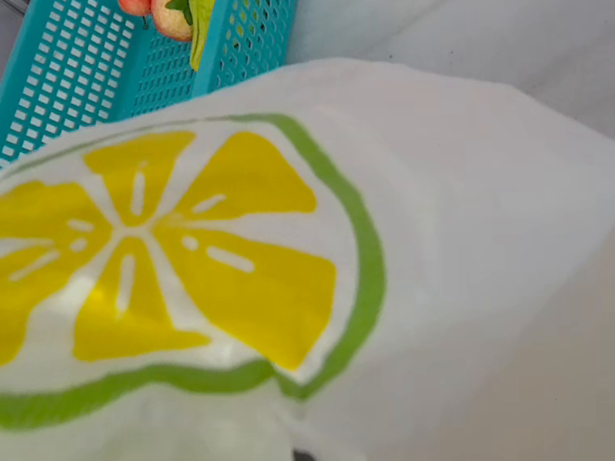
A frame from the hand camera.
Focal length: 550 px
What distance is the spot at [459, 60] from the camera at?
around 34 centimetres

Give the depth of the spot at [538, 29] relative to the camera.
around 31 centimetres

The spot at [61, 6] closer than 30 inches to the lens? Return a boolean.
true

